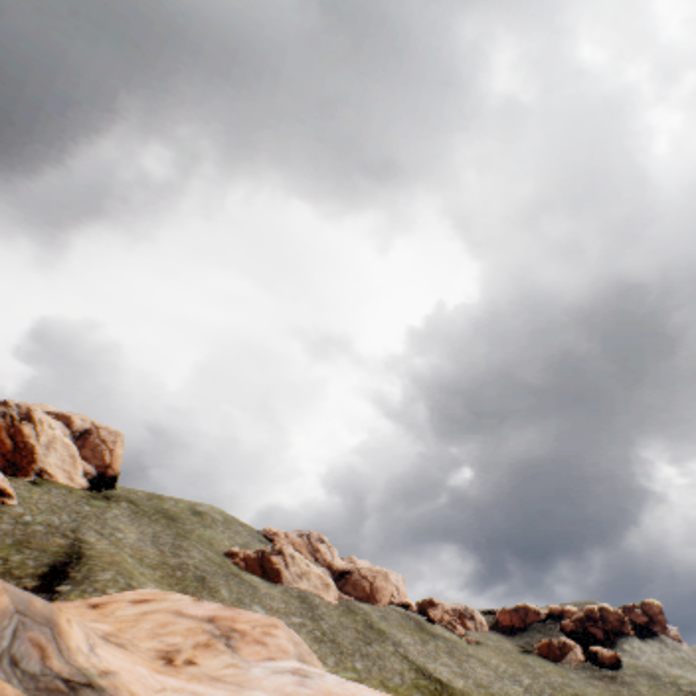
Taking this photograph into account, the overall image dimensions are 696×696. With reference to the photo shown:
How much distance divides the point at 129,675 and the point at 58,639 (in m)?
2.72

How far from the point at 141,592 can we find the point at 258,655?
354 inches

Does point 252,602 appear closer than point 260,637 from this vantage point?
No

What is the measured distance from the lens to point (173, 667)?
1990cm

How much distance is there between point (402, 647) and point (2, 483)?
53738 mm

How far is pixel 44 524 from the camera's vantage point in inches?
3202

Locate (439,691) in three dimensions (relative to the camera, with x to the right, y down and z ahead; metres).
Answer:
(9.79, 36.76, 61.51)

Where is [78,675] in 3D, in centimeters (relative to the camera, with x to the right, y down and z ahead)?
(-623, 790, 1513)

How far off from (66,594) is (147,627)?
4127 cm

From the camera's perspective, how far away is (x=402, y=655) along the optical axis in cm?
7117

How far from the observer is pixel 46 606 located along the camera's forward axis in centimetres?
1635

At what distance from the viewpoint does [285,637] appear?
2385 centimetres

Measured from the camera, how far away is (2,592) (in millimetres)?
13804

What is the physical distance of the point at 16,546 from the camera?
73.0 metres

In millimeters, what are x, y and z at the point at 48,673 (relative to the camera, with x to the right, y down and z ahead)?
(-6445, 7321, 14207)

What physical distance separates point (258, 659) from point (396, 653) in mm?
56933

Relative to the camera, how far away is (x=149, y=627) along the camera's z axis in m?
23.1

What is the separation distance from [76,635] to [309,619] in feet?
216

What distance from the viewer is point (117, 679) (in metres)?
16.5
